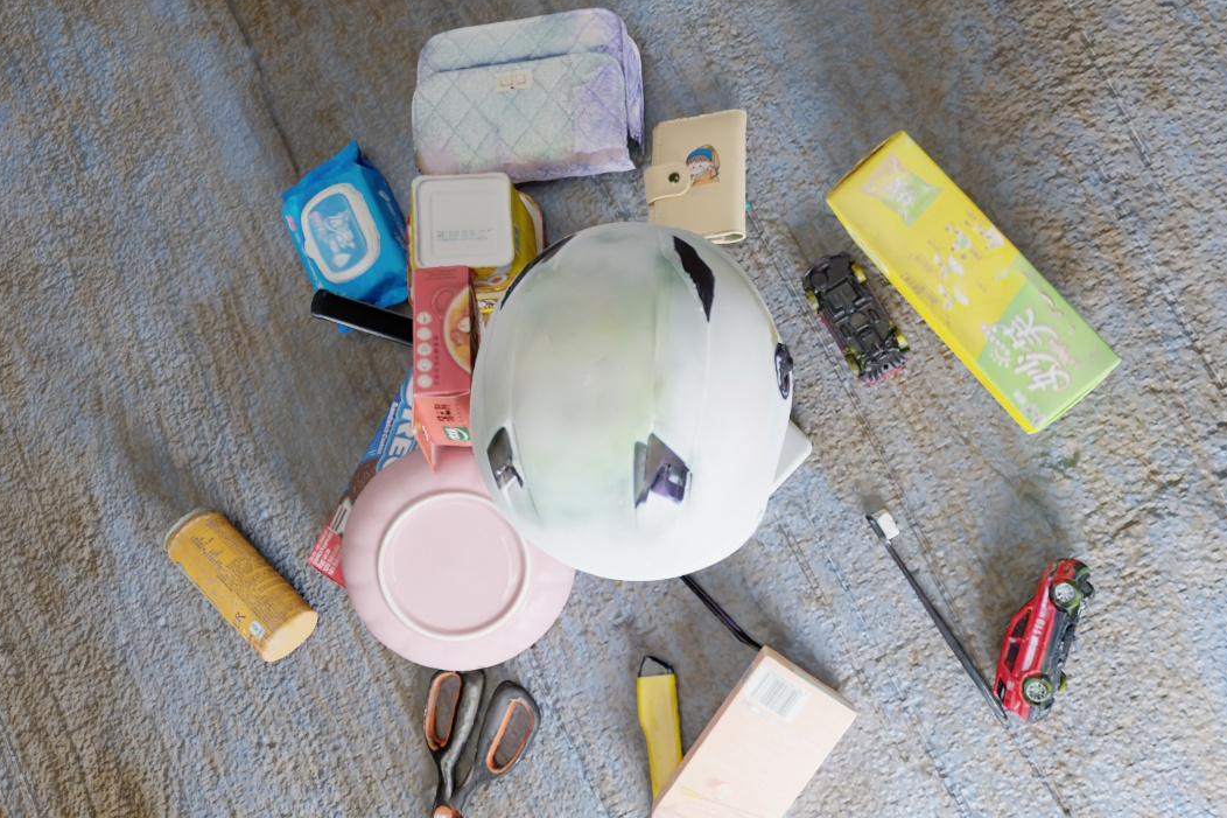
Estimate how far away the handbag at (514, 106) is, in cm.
90.1
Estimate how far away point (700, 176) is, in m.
0.860
